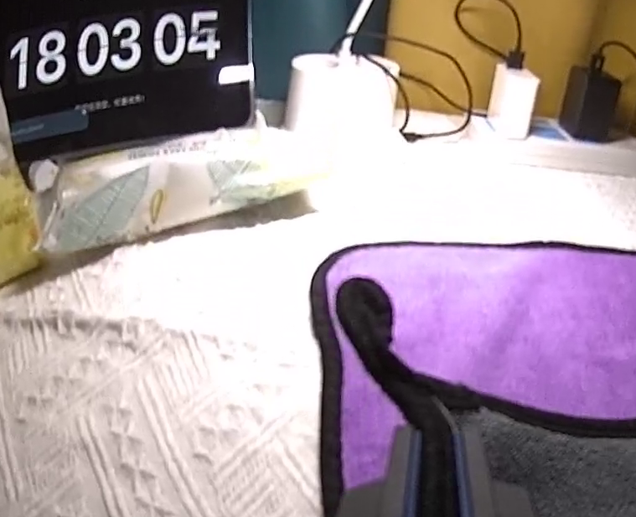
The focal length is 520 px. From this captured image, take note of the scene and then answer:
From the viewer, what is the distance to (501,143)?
0.423m

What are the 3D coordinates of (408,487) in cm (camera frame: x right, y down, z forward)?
(1.6, 4.4, 9.1)

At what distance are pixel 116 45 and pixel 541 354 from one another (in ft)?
1.315

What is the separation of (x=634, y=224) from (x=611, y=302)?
5.21 inches

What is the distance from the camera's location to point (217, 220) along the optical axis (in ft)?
1.091

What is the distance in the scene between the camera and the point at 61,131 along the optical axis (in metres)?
0.387

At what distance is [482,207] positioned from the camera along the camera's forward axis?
35.9cm

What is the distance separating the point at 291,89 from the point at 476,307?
255 mm

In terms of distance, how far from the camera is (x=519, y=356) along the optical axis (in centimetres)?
23.4

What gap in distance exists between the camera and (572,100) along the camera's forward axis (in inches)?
16.90

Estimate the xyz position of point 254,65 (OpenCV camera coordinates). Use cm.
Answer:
(-6.5, -17.9, 45.6)

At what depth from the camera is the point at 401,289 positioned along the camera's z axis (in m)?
0.277

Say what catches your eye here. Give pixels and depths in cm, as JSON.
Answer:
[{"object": "tablet clock", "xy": [118, 44], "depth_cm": 39.2}]

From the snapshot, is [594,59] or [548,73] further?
[548,73]

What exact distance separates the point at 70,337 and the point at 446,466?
211 mm

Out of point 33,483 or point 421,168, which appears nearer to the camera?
point 33,483

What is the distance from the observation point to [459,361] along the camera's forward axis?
0.232 metres

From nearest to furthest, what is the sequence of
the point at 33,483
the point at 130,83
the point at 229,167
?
the point at 33,483
the point at 229,167
the point at 130,83
